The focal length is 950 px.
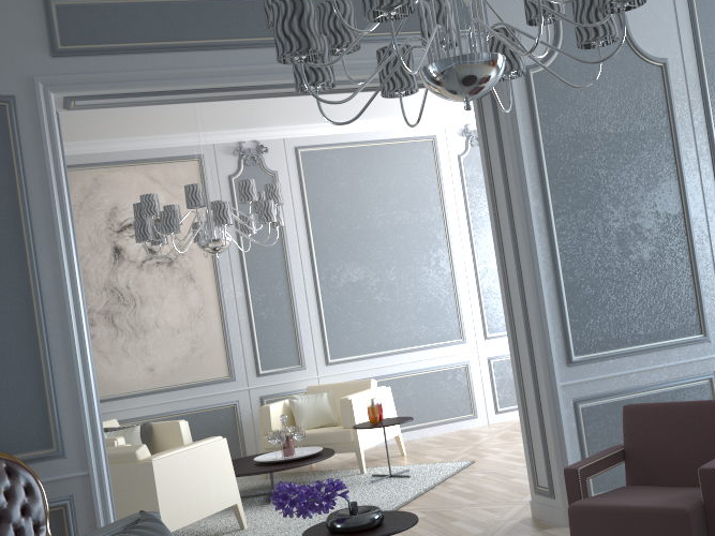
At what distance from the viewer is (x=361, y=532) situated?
321cm

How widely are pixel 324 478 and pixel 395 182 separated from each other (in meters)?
2.76

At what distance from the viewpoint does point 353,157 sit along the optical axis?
8.12 metres

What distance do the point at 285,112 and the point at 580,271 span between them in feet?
11.4

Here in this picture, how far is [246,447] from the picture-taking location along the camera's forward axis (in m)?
7.61

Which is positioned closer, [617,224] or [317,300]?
[617,224]

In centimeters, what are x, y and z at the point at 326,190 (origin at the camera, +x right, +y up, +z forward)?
(-26, 65, 802)

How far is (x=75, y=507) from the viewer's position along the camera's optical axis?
374cm

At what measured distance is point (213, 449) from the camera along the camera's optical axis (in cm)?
529

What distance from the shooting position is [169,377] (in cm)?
748

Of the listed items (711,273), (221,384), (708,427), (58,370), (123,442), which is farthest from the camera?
(221,384)

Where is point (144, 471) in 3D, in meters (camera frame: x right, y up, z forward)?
(-1.09, -1.04, 4.84)

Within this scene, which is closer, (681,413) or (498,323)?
(681,413)

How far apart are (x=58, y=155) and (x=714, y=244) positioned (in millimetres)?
3174

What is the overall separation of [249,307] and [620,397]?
3.83 m

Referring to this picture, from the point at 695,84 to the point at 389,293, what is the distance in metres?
3.75

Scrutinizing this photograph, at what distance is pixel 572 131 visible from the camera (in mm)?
4595

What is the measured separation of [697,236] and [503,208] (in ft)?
3.35

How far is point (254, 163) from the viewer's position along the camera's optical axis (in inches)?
309

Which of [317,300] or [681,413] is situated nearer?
[681,413]

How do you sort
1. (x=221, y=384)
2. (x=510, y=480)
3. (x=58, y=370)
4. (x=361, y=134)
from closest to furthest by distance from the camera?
(x=58, y=370) < (x=510, y=480) < (x=221, y=384) < (x=361, y=134)

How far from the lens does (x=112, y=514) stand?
3.80m

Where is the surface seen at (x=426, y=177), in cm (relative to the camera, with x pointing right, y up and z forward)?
(60, 79, 831)
